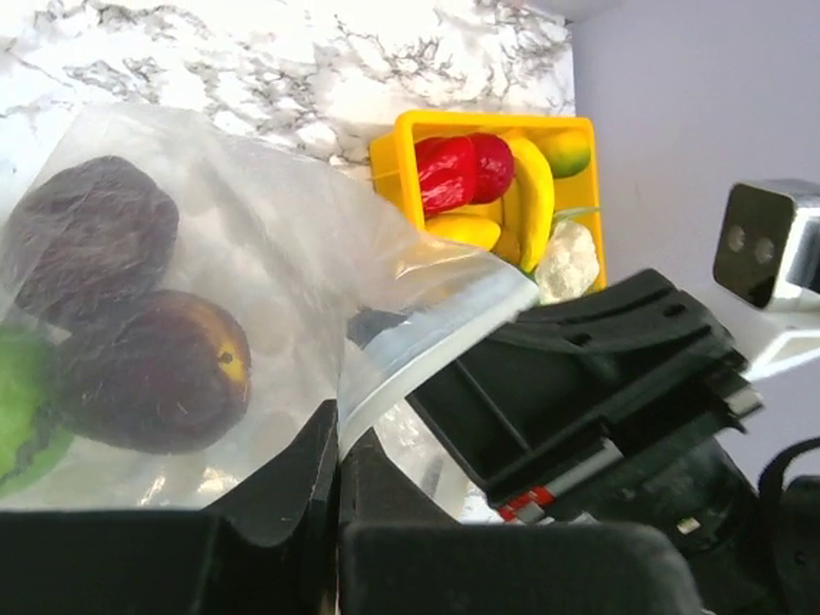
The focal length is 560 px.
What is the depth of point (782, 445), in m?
0.738
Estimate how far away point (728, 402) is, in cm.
17.5
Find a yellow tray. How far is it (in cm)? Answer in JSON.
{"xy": [394, 172], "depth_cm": 51.6}
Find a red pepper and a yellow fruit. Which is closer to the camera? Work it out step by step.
Red pepper: pixel (445, 161), depth ≈ 52.9 cm
Yellow fruit: pixel (566, 149), depth ≈ 68.7 cm
Compare the depths: 52.9 < 68.7
Closer: red pepper
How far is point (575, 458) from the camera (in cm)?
19.3
